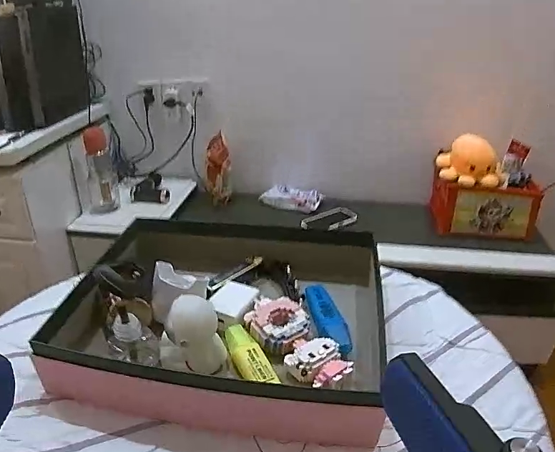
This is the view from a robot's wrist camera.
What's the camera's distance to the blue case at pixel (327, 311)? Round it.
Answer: about 42 cm
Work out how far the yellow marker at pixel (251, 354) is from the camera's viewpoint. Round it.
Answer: about 36 cm
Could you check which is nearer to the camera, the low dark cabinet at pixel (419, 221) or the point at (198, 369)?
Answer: the point at (198, 369)
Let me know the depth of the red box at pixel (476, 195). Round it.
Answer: about 117 cm
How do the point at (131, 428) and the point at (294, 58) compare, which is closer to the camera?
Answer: the point at (131, 428)
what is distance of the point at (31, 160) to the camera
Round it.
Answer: about 103 cm
